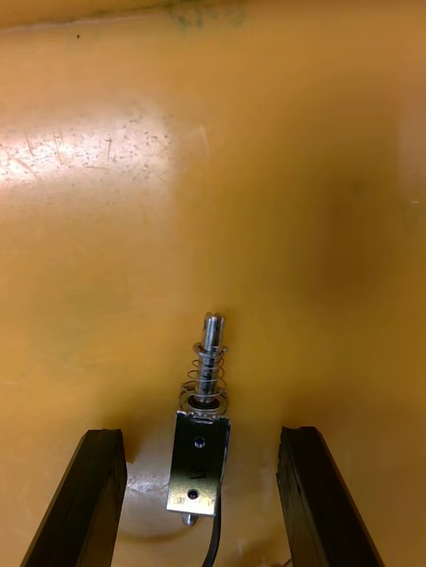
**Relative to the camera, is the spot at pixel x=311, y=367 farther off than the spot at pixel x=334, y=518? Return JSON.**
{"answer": true}

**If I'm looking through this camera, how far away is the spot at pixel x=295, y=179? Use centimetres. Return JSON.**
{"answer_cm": 9.0}

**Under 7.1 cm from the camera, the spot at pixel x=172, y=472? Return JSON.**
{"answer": false}

